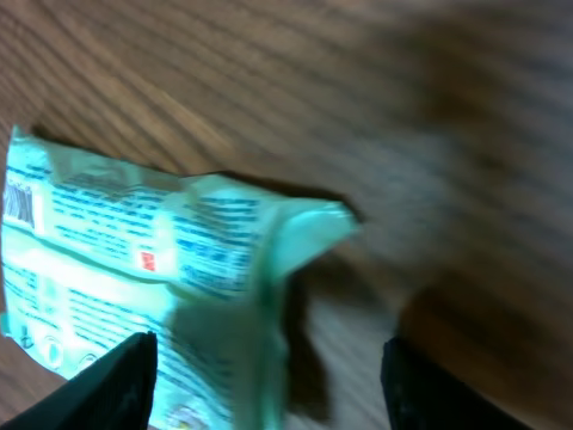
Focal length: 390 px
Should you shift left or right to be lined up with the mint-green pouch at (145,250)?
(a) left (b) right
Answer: a
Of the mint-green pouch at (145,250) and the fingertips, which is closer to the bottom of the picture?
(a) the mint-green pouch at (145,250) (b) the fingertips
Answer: b
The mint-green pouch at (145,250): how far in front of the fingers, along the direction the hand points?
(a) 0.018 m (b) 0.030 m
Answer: a
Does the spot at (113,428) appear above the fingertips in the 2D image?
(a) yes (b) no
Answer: b
